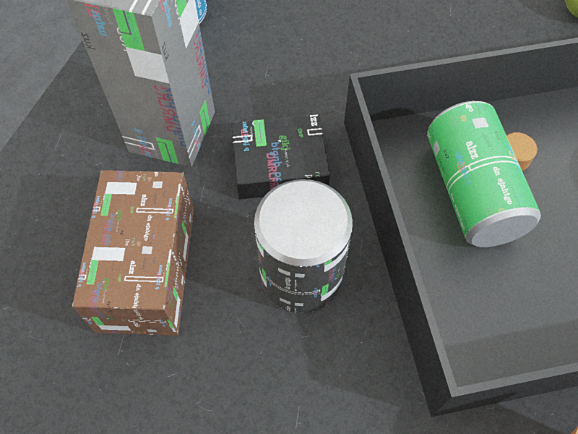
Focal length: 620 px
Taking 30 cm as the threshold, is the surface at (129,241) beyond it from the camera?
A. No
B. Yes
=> B. Yes
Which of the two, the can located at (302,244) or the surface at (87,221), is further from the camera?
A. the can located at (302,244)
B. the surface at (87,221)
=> B. the surface at (87,221)
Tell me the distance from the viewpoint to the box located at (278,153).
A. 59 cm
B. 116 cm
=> A. 59 cm
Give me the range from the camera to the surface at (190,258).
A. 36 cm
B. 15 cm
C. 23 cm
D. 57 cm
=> D. 57 cm
